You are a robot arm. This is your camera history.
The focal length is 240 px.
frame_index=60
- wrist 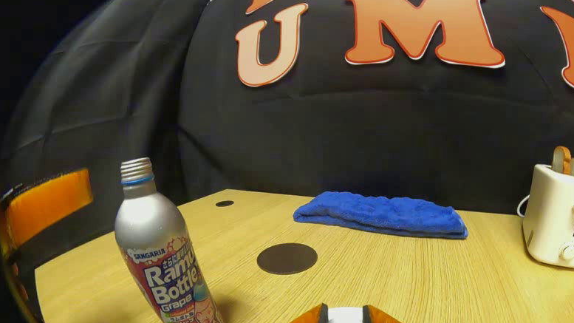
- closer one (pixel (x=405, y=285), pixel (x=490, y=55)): pixel (x=405, y=285)
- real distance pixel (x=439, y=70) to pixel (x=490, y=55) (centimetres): 13.5
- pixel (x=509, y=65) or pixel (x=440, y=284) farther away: pixel (x=509, y=65)
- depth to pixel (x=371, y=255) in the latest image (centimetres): 32.0
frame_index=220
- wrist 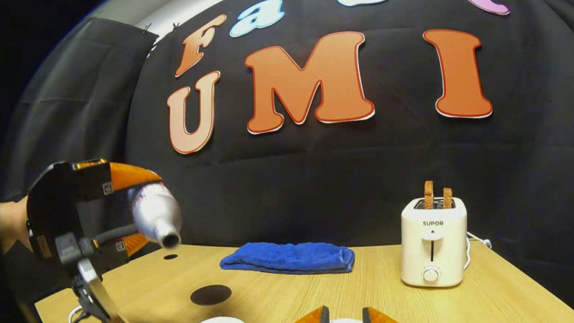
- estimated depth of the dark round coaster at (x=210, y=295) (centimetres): 42.4
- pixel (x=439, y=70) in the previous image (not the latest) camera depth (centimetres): 41.9
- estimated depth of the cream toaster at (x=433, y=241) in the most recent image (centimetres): 30.5
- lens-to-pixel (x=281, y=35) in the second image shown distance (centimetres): 71.7
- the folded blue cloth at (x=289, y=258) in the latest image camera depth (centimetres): 55.7
